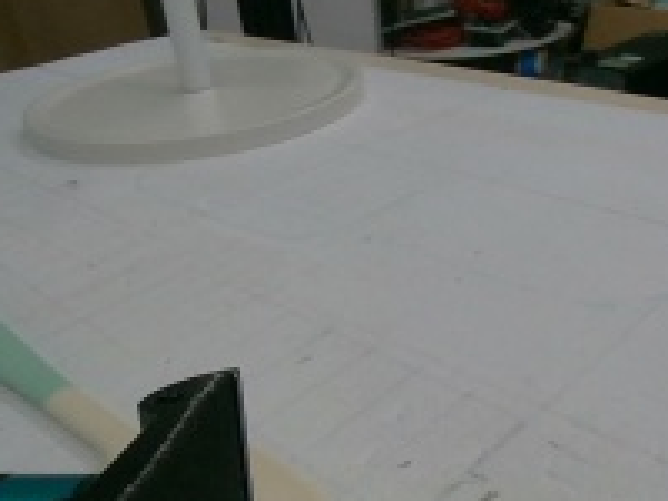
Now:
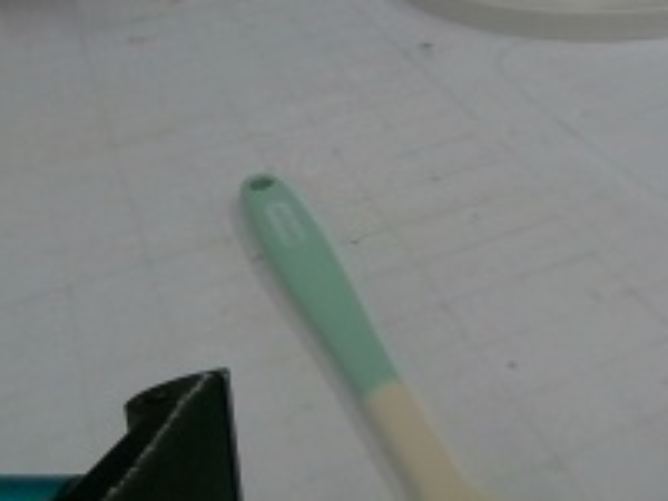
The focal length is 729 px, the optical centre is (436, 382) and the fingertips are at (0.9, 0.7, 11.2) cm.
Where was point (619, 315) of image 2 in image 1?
[248, 311]
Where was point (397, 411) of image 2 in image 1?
[75, 407]
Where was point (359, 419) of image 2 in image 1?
[45, 422]
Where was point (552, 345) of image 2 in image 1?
[199, 340]
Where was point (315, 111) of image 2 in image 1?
out of view
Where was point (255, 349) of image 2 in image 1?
out of view
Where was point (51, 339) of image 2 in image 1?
out of view
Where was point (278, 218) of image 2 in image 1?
out of view
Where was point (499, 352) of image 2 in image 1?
[157, 355]
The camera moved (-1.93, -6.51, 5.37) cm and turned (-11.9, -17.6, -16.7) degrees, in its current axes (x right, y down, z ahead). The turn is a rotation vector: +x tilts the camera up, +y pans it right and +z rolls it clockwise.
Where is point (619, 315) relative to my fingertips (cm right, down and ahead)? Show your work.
Same point in image 1: (248, 311)
Lens distortion: small
Corrected for the turn = (248, 311) rotated by (11.9, 17.6, 16.7) degrees = (522, 137)
Parallax in y = 137 - 315 = -178 px
Pixels from centre = 137 - 382 = -245 px
Depth = (focal length × move down - pixels from centre × move ahead) / parallax = (729 × (-6.51) - (-245) × 5.37) / (-178) = (-4745.79 - (-1315.65)) / (-178) = -3430.14 / (-178) = 19.3 cm
Right of the camera = (x - centre x) × depth / focal length = (619 - 436) × 19.3 / 729 = 4.8 cm
Down from the camera = (y - centre y) × depth / focal length = (315 - 382) × 19.3 / 729 = -1.8 cm
From the fingertips = (right, down, depth) - fingertips = (4.8, -1.8, 19.3) - (0.9, 0.7, 11.2) = (3.9, -2.5, 8.1) cm
If I closed now, would that point be between the fingertips? no
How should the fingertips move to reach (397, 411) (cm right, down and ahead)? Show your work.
Same point in image 1: (75, 407)
Lens distortion: small
Corrected for the turn = (75, 407) rotated by (11.9, 17.6, 16.7) degrees = (345, 193)
Parallax in y = 193 - 411 = -218 px
Pixels from centre = 193 - 382 = -189 px
Depth = (focal length × move down - pixels from centre × move ahead) / parallax = (729 × (-6.51) - (-189) × 5.37) / (-218) = (-4745.79 - (-1014.93)) / (-218) = -3730.86 / (-218) = 17.1 cm
Right of the camera = (x - centre x) × depth / focal length = (397 - 436) × 17.1 / 729 = -0.9 cm
Down from the camera = (y - centre y) × depth / focal length = (411 - 382) × 17.1 / 729 = 0.7 cm
From the fingertips = (right, down, depth) - fingertips = (-0.9, 0.7, 17.1) - (0.9, 0.7, 11.2) = (-1.8, 0.0, 5.9) cm
If I closed now, would that point be between the fingertips? no
